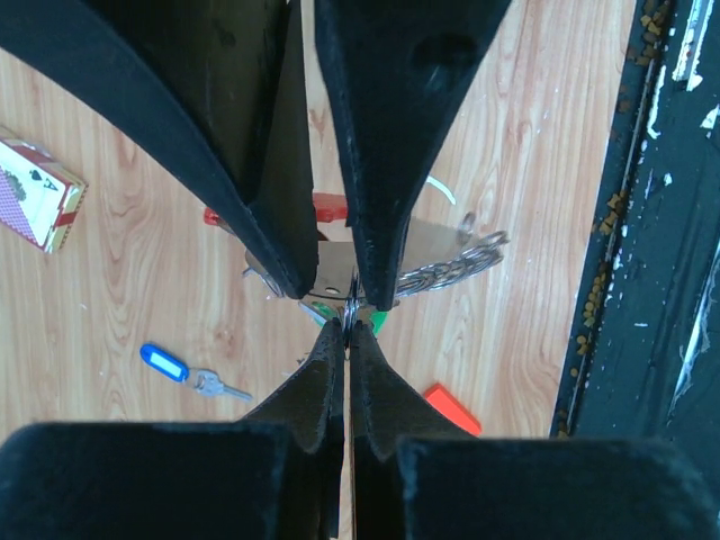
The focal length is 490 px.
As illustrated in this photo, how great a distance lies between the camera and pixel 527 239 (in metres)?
0.36

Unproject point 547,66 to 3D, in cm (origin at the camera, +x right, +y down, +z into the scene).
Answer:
(12.6, -13.7, 32.9)

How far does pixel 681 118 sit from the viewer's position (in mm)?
324

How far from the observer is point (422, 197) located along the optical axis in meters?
0.36

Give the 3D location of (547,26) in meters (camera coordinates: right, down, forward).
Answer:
(0.124, -0.162, 0.323)

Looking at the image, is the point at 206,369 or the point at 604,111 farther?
the point at 206,369

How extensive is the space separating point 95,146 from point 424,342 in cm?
31.1

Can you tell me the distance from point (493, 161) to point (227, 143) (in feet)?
0.99

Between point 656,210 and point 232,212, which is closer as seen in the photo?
point 232,212

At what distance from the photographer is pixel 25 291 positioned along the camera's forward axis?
1.428 ft

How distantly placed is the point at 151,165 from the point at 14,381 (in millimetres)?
266

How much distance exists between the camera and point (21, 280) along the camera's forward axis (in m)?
0.43

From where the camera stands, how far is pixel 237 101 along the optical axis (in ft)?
0.26

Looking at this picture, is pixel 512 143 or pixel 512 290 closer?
pixel 512 143

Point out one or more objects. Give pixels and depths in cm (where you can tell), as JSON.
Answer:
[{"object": "tan plate", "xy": [338, 270], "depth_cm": 14.6}, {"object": "green tag", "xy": [379, 323]}, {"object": "jagged grey strip", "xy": [452, 264], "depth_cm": 15.4}, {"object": "red strap", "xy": [327, 206]}, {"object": "card deck", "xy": [23, 186], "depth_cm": 38.7}, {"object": "blue-tagged key", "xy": [167, 362], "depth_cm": 41.9}]

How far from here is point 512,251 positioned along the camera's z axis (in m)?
0.36

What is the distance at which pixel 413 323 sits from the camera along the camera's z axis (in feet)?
1.26

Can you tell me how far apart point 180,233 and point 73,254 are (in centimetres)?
10.6
